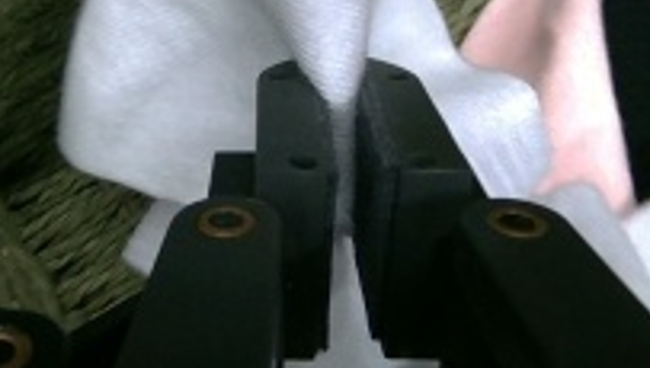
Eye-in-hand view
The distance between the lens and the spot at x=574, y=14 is 16.1 cm.
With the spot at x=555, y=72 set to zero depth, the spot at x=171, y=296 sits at -9.3 cm.
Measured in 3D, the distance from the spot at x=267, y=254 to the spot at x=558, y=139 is 10.3 cm.
